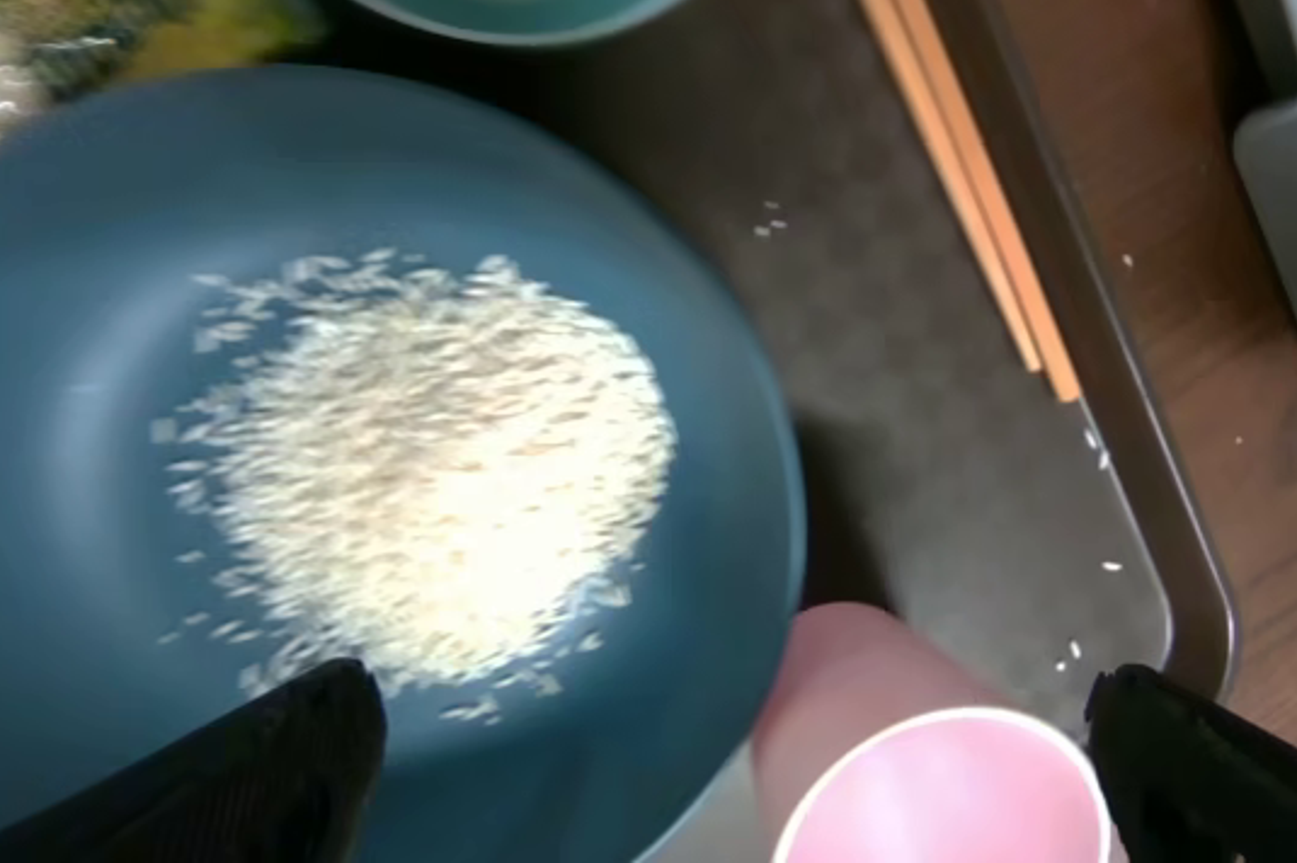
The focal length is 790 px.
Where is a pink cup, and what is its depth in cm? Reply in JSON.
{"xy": [910, 774], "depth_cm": 21.5}
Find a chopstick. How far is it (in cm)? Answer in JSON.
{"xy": [985, 209], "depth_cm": 22.7}
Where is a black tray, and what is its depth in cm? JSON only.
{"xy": [733, 107], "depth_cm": 21.2}
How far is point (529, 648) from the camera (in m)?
0.225
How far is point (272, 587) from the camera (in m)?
0.208
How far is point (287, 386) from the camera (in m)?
0.199
